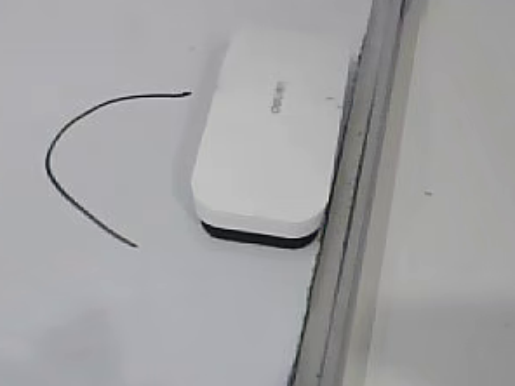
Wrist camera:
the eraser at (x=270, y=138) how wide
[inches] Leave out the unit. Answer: 2.4
